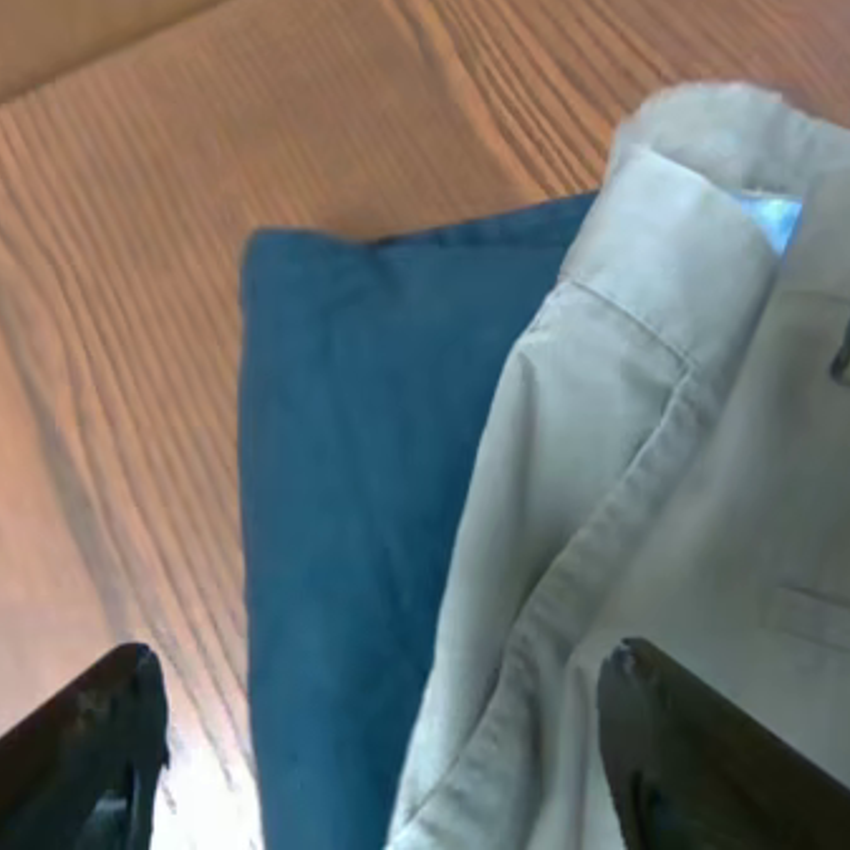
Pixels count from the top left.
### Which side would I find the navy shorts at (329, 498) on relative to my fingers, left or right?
left

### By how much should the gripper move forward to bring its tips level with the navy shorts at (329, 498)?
~0.155 m

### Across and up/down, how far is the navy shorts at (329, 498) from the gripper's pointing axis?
0.018 m left, 0.075 m down

